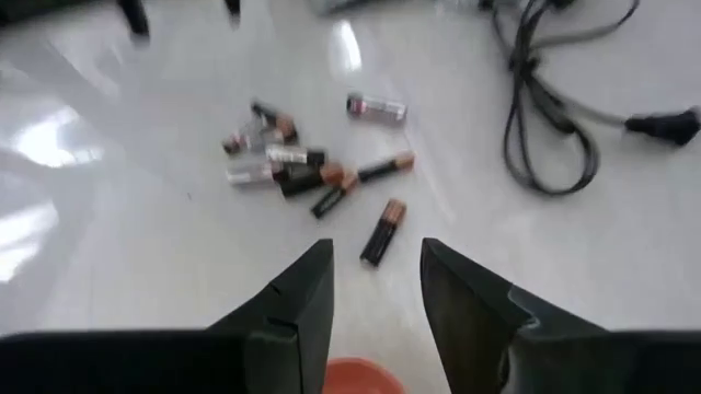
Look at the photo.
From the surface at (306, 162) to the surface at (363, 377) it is 16.0cm.
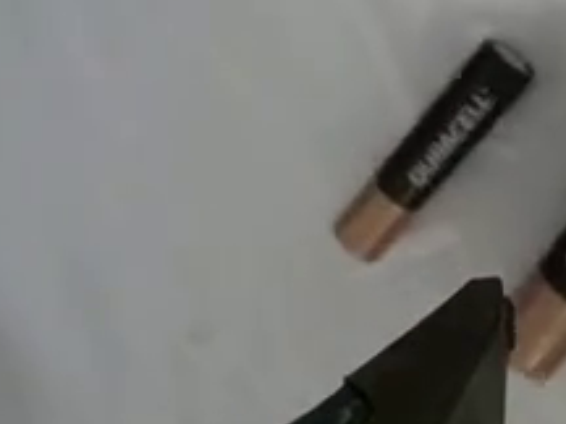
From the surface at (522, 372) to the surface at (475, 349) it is 7.3cm.
